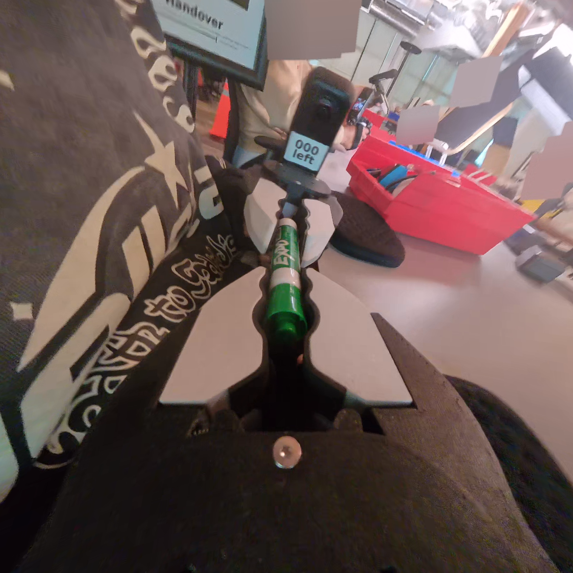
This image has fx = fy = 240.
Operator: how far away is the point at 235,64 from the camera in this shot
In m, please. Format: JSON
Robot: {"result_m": 0.414}
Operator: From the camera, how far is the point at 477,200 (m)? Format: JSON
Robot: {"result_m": 0.390}
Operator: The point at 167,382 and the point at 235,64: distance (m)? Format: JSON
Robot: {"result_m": 0.538}
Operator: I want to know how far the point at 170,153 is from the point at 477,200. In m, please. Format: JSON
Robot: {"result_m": 0.451}
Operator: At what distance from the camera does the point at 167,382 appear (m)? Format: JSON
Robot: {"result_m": 0.067}
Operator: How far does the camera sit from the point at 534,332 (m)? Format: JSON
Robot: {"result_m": 0.329}
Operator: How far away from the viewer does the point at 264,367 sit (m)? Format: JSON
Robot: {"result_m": 0.072}
